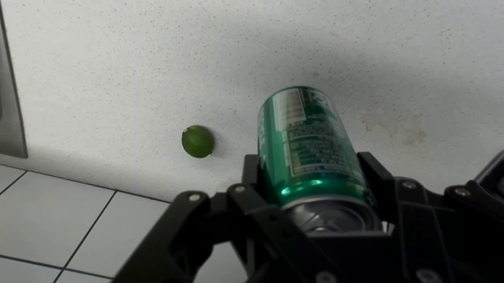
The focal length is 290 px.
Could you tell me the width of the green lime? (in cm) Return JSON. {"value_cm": 6.0}
